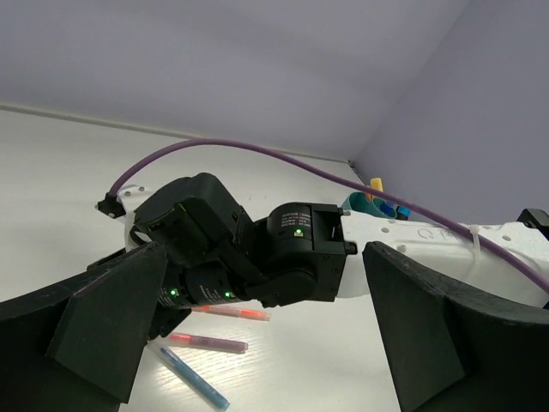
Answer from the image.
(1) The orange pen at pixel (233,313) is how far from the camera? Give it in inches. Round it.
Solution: Close to 19in.
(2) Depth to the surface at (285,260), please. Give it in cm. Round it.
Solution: Estimated at 26cm.
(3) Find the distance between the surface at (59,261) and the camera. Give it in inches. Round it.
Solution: The depth is 17in.
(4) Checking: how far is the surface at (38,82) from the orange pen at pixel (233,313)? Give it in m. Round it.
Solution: I get 0.55m.
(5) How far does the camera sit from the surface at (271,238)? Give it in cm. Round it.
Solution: Its depth is about 28cm.
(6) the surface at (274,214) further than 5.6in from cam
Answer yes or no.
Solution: yes
